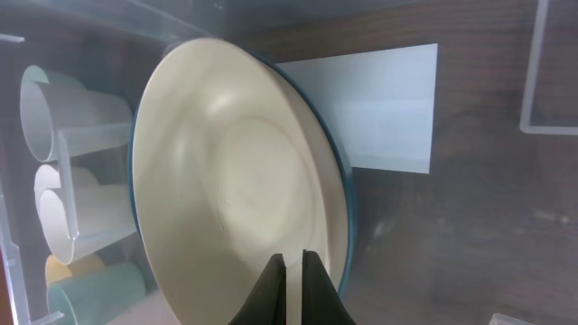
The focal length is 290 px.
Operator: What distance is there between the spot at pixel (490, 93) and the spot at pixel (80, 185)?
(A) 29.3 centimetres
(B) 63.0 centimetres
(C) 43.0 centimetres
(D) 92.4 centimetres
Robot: (A)
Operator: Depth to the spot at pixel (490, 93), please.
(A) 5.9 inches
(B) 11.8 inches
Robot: (A)
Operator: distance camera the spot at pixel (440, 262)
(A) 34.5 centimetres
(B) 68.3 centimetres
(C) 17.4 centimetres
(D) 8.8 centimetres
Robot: (C)
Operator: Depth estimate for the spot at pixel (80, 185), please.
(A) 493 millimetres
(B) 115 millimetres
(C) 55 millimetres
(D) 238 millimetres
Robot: (D)
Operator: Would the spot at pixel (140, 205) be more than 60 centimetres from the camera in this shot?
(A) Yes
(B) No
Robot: (B)
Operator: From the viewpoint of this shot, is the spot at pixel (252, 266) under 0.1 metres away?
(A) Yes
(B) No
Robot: (B)
